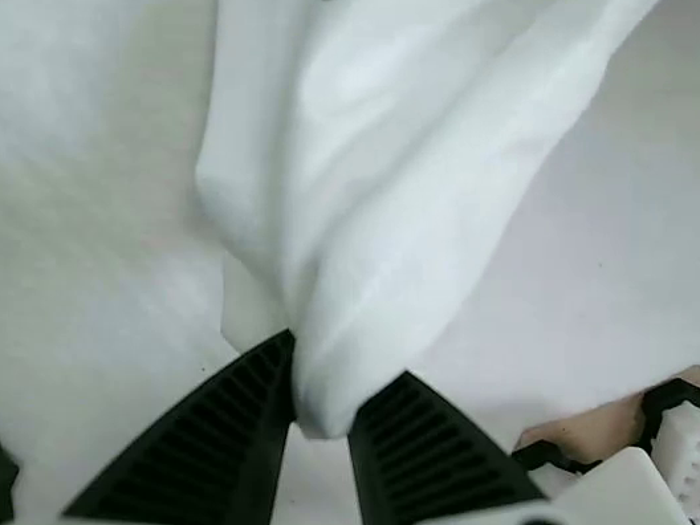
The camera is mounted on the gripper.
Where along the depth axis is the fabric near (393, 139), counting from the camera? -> 131 millimeters
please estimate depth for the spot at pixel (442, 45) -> 136 millimeters
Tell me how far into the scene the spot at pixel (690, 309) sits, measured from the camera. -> 205 millimeters
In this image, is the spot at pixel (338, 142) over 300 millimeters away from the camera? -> no
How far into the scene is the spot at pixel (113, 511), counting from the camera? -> 82 millimeters
